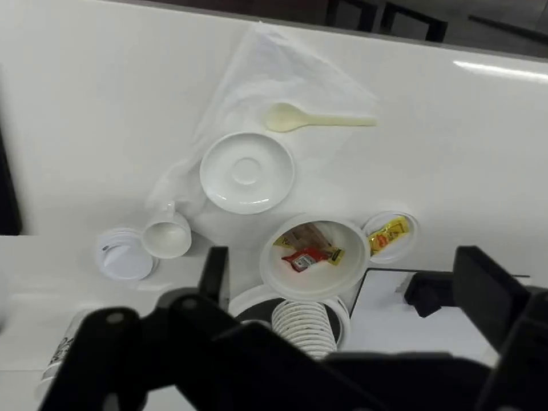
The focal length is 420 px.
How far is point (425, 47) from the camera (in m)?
0.48
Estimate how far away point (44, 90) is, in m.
0.47
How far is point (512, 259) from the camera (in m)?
0.68
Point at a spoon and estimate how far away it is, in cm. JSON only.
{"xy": [287, 117], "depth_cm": 50.8}
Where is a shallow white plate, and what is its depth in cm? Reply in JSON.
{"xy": [246, 166], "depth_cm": 53.5}
